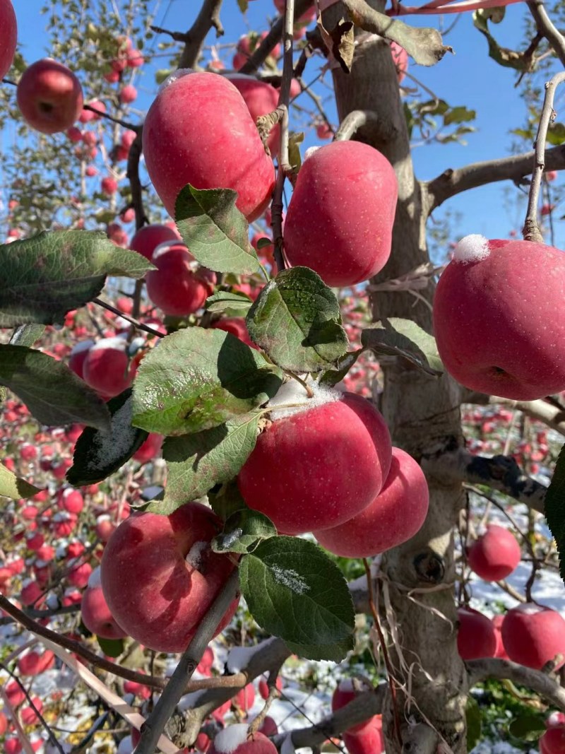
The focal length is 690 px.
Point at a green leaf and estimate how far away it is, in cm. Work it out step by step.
Location: (200, 381)
Edges: (134, 398), (271, 364)
Apparent size = sqrt((271 - 134)^2 + (398 - 364)^2) = 141 px
Physical size ≈ 6.6 cm
Distance = focal length * physical size / apparent size = 690 * 6.6 / 141 = 32.3 cm
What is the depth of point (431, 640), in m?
0.622
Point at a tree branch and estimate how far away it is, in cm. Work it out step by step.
Location: (487, 475)
Edges: (424, 457), (544, 492)
Apparent size = sqrt((544 - 424)^2 + (492 - 457)^2) = 125 px
Physical size ≈ 10.1 cm
Distance = focal length * physical size / apparent size = 690 * 10.1 / 125 = 55.8 cm
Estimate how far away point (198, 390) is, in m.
0.318
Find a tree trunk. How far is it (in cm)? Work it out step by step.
Location: (413, 432)
Edges: (376, 6), (439, 750)
Apparent size = sqrt((439 - 376)^2 + (750 - 6)^2) = 747 px
Physical size ≈ 67.0 cm
Distance = focal length * physical size / apparent size = 690 * 67.0 / 747 = 61.9 cm
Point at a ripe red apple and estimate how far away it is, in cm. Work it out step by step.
Location: (317, 460)
Edges: (256, 509), (376, 408)
Apparent size = sqrt((376 - 256)^2 + (509 - 408)^2) = 157 px
Physical size ≈ 8.4 cm
Distance = focal length * physical size / apparent size = 690 * 8.4 / 157 = 36.9 cm
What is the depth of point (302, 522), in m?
0.368
